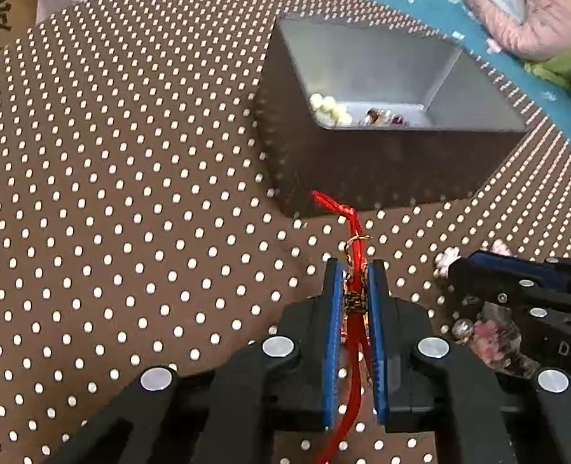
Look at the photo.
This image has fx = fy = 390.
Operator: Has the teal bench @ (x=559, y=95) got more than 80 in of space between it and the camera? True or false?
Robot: false
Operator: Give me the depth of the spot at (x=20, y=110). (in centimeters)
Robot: 20.2 cm
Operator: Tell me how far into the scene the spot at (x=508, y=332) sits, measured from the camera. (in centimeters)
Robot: 18.1 cm
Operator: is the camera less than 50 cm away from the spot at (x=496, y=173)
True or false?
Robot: true
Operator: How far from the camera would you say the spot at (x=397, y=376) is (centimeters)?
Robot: 7.6 cm
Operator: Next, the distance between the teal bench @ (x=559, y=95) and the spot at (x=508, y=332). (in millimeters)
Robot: 1292 mm
